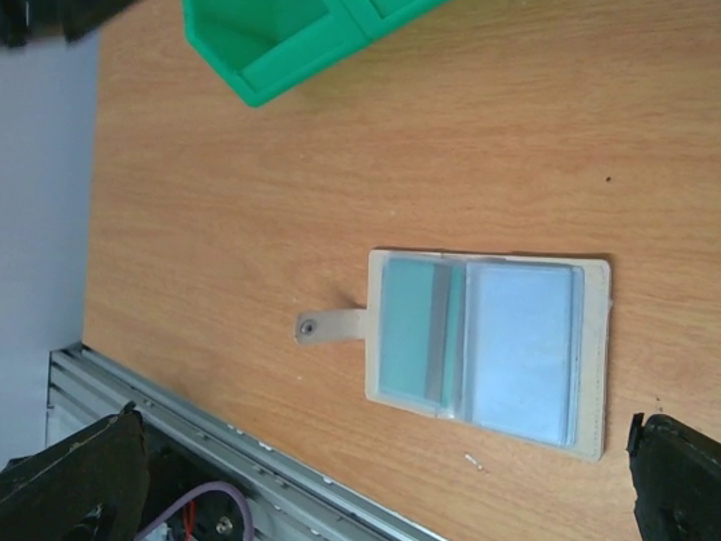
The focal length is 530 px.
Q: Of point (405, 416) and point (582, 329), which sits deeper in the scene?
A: The farther one is point (405, 416).
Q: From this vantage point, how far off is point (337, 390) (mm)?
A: It's 389 millimetres away.
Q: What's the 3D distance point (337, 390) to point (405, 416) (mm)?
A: Just about 61 millimetres.
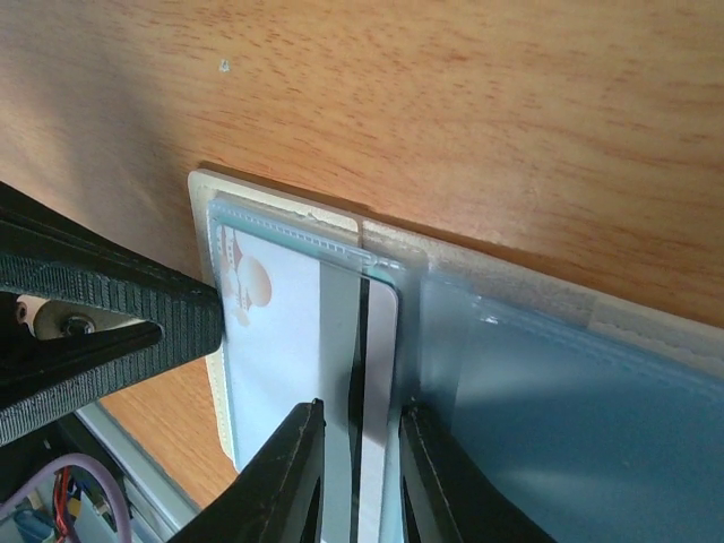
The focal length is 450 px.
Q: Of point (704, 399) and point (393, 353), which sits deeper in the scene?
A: The farther one is point (393, 353).
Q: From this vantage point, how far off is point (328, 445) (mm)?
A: It's 108 millimetres away.
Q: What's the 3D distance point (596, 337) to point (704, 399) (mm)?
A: Just about 14 millimetres.
